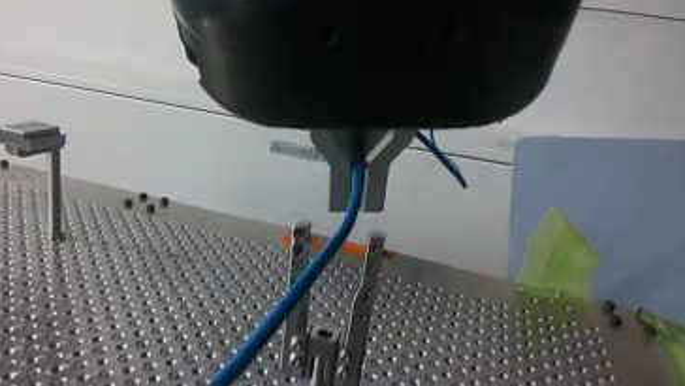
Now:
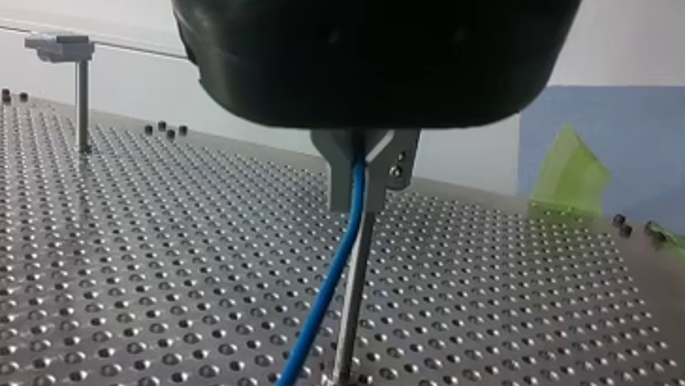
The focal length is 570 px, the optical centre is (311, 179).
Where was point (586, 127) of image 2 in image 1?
[578, 185]
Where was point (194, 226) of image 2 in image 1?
[161, 340]
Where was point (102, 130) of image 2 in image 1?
[80, 208]
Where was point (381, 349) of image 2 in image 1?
out of view
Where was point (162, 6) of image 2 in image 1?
[155, 48]
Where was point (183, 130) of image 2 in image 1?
[164, 203]
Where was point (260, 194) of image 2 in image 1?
[235, 290]
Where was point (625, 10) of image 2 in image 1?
[619, 58]
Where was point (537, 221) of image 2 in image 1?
[522, 312]
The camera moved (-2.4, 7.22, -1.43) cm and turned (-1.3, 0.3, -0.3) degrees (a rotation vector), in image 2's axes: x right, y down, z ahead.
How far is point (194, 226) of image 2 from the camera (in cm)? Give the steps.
Match in image 1: (161, 340)
Lens distortion: small
Corrected for the turn = (161, 340) rotated by (1.3, -0.3, 0.3) degrees = (158, 326)
Disparity in y = 326 - 226 = 100 px
Pixels from centre = 326 - 179 = 147 px
Depth = (focal length × move down - pixels from centre × move ahead) / disparity = (570 × 7.22 - 147 × (-1.43)) / 100 = (4115.4 - (-210.21)) / 100 = 4325.61 / 100 = 43.3 cm
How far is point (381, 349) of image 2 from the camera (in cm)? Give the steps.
Match in image 1: out of view, so can't triangulate
Depth ≈ 30.9 cm
